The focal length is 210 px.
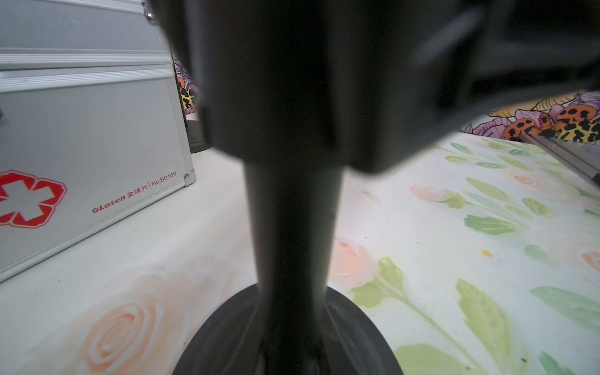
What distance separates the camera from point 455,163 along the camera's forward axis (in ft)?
1.092

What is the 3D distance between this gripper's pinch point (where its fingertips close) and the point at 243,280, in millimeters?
71

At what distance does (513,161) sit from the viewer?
351 millimetres

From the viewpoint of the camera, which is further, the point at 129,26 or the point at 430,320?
the point at 129,26

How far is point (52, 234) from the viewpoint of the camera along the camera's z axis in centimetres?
15.4

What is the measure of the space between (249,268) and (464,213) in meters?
0.234

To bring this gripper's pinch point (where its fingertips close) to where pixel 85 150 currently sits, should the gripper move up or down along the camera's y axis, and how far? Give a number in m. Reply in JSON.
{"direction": "up", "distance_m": 0.072}

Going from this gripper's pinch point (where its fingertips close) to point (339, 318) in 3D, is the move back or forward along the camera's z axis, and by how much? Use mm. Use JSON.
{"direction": "forward", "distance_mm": 32}

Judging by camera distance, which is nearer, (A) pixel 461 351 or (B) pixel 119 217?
(A) pixel 461 351

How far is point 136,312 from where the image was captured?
0.133 metres

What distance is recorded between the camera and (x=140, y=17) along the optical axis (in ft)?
0.538

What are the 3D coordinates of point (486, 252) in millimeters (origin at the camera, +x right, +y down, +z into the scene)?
(171, 59, 186)

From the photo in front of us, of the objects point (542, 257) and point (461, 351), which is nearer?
point (461, 351)

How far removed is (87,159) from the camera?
158 millimetres

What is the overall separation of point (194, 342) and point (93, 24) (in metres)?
0.203

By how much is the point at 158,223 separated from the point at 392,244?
8.49 inches

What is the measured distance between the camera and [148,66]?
0.177 meters

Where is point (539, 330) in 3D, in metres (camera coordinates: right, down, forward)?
(0.158, 0.089, 0.135)

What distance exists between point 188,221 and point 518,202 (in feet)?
1.224

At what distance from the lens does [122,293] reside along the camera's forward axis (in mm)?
142

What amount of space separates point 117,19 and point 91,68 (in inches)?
1.54

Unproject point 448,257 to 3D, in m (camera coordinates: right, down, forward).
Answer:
(0.133, 0.061, 0.180)

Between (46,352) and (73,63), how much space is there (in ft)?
0.534

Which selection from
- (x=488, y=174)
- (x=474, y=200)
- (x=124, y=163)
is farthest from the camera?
(x=488, y=174)

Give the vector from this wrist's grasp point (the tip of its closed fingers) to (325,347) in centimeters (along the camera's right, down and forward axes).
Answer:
(1.0, -0.3, -3.1)

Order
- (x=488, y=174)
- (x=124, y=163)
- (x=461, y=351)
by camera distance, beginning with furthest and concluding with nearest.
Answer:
(x=488, y=174) → (x=124, y=163) → (x=461, y=351)

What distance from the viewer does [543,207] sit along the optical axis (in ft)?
0.806
